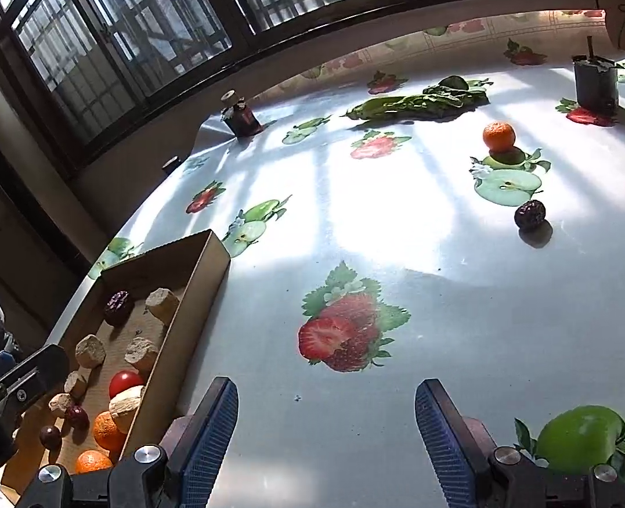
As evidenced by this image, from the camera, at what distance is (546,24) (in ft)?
1.400

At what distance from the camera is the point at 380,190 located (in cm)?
32.3

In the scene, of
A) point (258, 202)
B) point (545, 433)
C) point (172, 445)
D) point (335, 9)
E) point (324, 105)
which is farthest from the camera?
point (335, 9)

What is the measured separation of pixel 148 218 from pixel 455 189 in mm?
474

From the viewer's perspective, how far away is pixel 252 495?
6.25 inches

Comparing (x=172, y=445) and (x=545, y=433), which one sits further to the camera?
(x=545, y=433)

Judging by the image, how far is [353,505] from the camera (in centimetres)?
13.7

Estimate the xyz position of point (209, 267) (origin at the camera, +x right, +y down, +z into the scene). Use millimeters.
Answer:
(-91, 11, 307)

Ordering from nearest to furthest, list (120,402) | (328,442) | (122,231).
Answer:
(328,442) → (120,402) → (122,231)

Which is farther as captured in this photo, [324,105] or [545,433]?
[324,105]

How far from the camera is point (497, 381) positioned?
0.503 feet

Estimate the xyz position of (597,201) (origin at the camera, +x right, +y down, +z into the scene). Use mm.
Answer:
(213, -47, 204)

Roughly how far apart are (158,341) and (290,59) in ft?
3.953

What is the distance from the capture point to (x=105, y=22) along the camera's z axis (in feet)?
4.107

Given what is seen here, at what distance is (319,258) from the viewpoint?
28.6cm

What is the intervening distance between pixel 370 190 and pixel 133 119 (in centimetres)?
170.8

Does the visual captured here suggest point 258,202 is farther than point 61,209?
No

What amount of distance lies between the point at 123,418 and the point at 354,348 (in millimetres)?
165

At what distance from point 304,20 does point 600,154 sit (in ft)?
4.248

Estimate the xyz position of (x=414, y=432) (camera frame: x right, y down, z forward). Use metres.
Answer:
(0.050, 0.086, 0.153)

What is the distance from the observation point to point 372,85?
1.954 feet

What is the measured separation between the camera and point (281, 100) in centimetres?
70.2

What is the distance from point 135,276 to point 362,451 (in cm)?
33.3
